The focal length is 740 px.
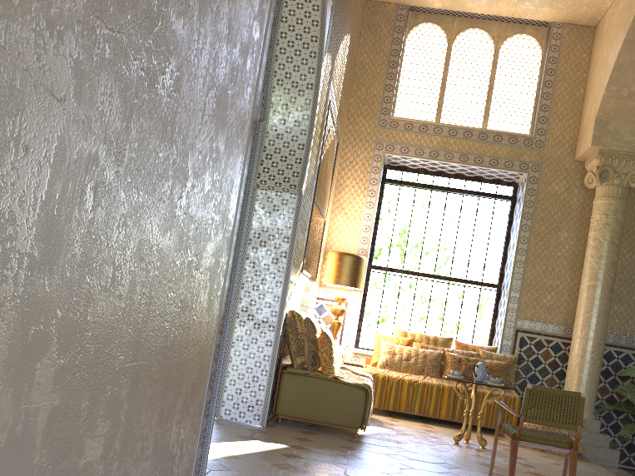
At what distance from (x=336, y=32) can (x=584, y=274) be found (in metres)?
6.41

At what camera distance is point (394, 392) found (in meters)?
13.0

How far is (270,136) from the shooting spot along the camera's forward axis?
994cm

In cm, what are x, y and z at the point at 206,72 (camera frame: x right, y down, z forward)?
(-68, -101, 465)

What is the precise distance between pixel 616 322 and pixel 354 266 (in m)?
5.19

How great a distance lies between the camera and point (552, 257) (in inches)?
566

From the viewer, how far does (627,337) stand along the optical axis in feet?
46.2

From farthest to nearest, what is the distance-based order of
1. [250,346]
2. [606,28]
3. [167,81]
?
[606,28]
[250,346]
[167,81]

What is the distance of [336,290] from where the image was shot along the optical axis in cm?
1465

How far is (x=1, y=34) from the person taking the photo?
2328 mm

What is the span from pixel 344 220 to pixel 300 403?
5.63m

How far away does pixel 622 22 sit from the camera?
1284cm

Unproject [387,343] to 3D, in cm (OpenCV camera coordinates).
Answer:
(132, 199, 1381)

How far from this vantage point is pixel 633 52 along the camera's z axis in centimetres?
1272

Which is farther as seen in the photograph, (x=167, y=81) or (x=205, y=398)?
(x=205, y=398)

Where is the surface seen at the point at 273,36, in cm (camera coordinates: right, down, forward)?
(-38, -172, 650)

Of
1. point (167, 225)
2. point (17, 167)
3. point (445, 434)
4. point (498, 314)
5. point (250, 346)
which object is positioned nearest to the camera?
point (17, 167)

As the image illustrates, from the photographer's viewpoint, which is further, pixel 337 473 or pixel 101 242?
pixel 337 473

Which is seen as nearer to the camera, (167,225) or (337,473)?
(167,225)

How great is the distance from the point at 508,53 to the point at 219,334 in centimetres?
1122

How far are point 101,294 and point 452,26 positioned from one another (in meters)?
13.3

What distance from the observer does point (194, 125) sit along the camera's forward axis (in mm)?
4530

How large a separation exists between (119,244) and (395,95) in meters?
12.3
